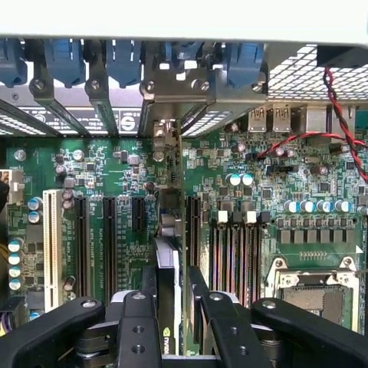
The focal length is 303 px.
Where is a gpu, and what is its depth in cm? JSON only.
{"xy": [166, 269], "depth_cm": 13.6}
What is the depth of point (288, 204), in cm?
22.3
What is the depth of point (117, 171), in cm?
22.1
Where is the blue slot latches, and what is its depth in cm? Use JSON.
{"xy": [124, 62], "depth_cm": 10.0}
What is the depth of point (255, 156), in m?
0.213
